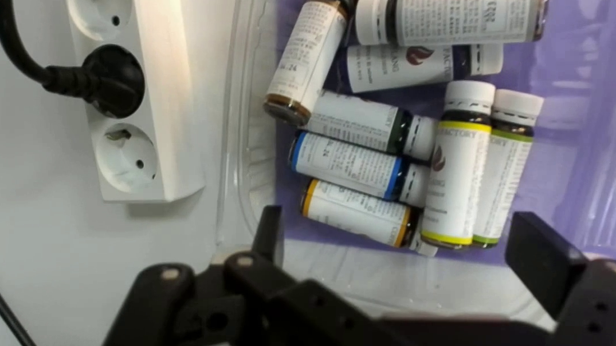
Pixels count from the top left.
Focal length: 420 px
1. Give me the range from the camera to the blue-banded bottle near x=346, y=164.
0.217 m.
2. the camera and the yellow-banded bottle near x=458, y=168 more than 0.08 m apart?
Yes.
3. At what distance from the camera does point x=163, y=299 appear?
0.098 m.
4. Does point x=24, y=262 lie farther from the camera than point x=119, y=152?
Yes.
5. Tell me whether point x=548, y=231 is closer to the camera than point x=295, y=83.
Yes.
6. How far from the blue-banded bottle near x=346, y=164 is the yellow-banded bottle near x=458, y=168?
0.056 m.
7. Estimate the camera's range to point x=46, y=289.
0.335 m.
8. Let me know the depth of point x=436, y=156.
0.198 m.
